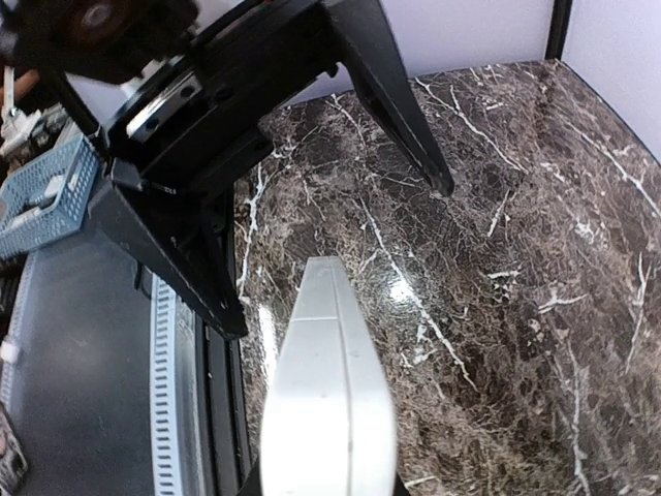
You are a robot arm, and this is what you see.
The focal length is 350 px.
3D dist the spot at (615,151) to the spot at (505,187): 24 cm
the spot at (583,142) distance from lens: 45 cm
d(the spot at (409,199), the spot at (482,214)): 10 cm
